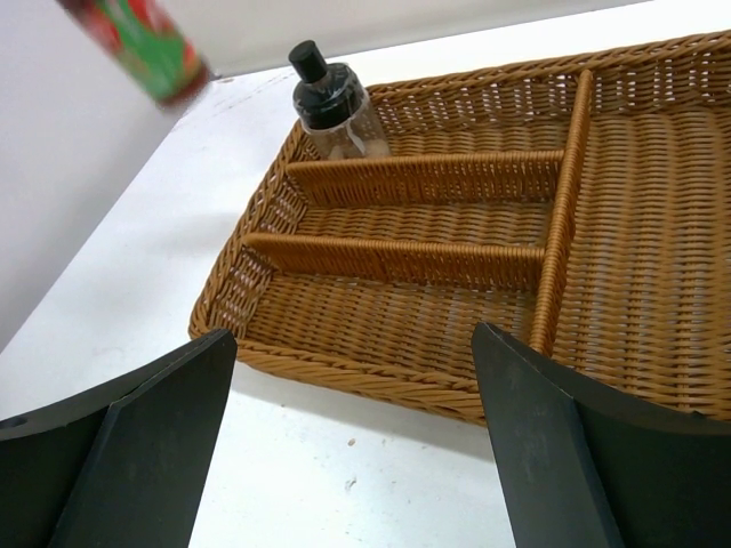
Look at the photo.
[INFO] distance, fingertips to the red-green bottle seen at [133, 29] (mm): 296
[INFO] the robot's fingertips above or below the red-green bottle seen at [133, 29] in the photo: below
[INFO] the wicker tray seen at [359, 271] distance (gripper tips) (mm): 224
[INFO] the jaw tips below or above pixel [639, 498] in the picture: above
